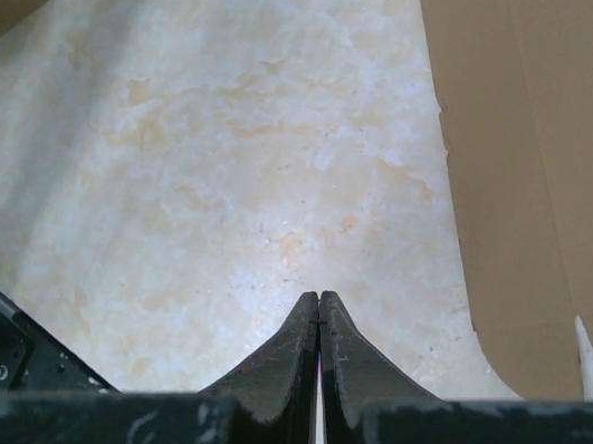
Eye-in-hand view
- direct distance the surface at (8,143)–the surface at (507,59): 52.1 centimetres
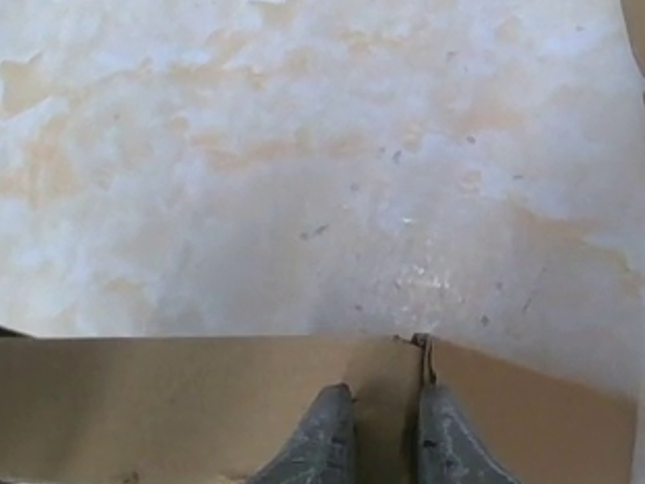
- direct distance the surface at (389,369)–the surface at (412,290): 15.3 centimetres
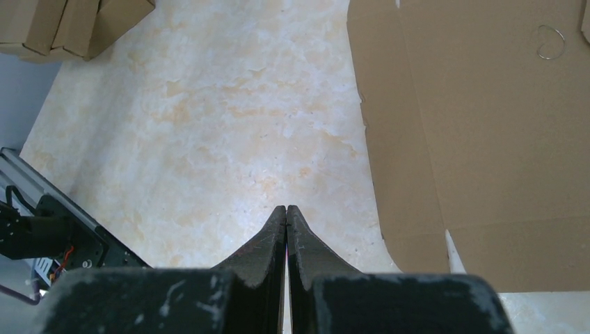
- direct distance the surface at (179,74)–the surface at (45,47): 21.9 centimetres
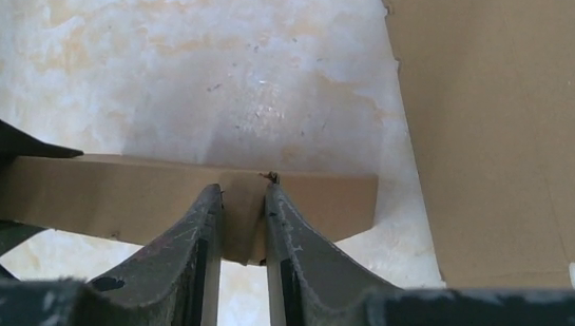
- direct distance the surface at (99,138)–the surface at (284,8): 18.6 centimetres
